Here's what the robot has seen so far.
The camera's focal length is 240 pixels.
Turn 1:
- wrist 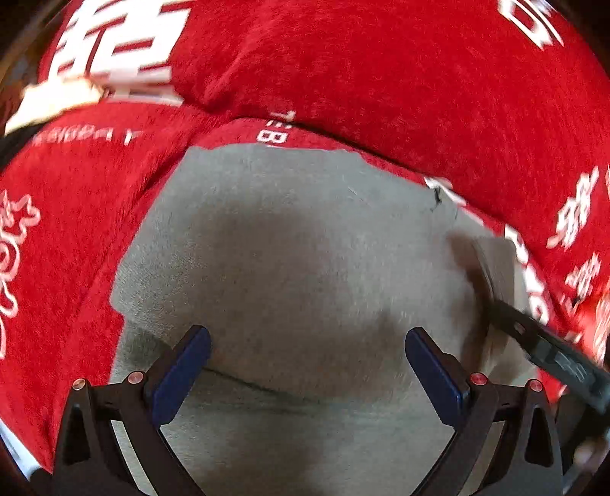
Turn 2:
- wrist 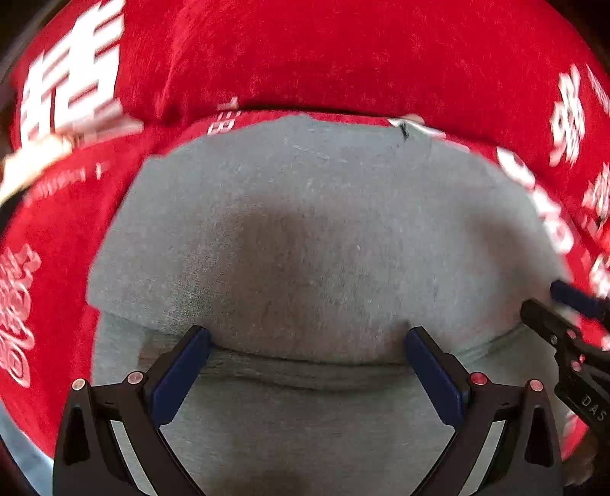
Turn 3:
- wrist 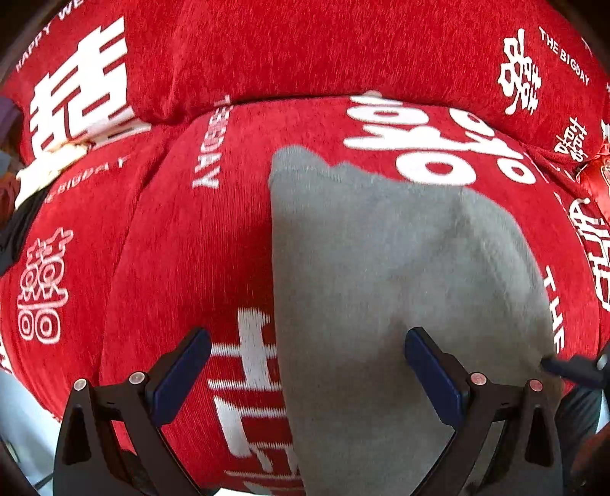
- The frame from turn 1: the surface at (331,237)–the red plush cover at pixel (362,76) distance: 172 mm
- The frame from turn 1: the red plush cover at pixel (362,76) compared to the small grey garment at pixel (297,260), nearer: the small grey garment
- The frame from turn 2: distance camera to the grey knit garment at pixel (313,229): 143 mm
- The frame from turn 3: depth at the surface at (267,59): 235 mm
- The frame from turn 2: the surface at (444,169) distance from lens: 197 mm
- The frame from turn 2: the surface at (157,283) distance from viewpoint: 115 mm
